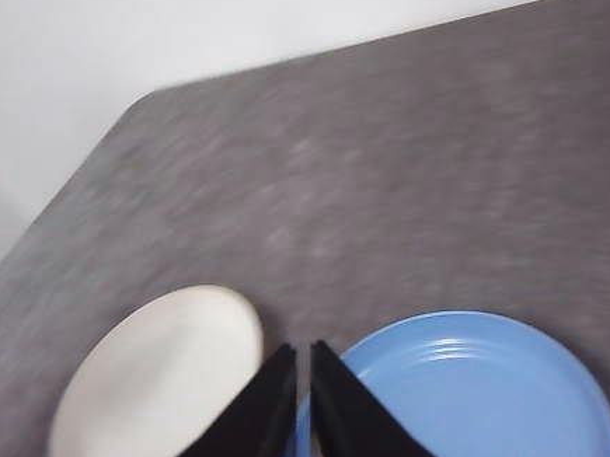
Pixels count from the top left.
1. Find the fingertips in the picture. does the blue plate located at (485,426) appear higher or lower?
lower
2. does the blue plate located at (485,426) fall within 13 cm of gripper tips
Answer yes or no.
no
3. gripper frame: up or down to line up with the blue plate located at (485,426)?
down
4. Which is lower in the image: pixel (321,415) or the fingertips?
pixel (321,415)
